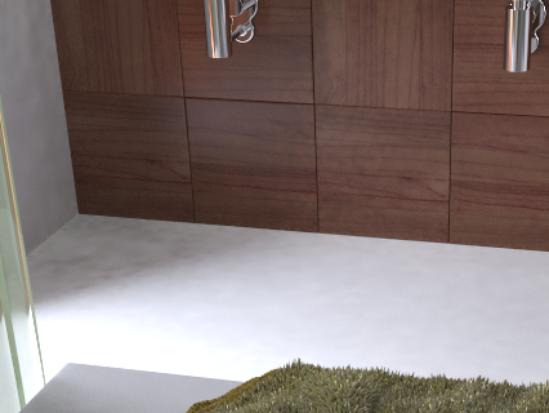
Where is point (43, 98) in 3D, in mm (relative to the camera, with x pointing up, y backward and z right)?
(247, -2738, -535)

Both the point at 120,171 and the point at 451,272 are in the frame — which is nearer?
the point at 451,272

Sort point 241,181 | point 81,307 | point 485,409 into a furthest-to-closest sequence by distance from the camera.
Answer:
point 241,181, point 81,307, point 485,409

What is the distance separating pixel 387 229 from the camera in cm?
269

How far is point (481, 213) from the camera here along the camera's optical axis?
2.61 metres

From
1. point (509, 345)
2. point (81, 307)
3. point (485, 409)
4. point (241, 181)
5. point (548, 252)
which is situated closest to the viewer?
point (485, 409)

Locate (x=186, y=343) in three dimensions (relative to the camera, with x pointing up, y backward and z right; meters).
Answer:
(-0.27, -2.25, -0.17)

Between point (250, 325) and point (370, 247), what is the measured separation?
464 mm

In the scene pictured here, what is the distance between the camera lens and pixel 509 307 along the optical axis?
2334mm

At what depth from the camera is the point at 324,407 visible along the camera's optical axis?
101 cm

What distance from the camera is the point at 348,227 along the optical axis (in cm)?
272

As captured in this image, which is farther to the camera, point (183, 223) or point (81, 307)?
point (183, 223)

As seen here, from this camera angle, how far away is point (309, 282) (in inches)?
98.3

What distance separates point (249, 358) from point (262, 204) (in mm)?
653

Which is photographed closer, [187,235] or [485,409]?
[485,409]

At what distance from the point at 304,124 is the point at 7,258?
1.56 metres

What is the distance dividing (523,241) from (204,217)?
781mm

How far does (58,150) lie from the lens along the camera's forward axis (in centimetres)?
282

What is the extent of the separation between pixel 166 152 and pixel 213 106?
0.18 metres

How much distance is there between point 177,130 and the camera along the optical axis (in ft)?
9.08

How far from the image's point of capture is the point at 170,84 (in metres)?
2.73

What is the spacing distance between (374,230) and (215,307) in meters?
0.49

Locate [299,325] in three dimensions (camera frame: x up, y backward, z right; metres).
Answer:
(-0.24, -2.30, 0.05)
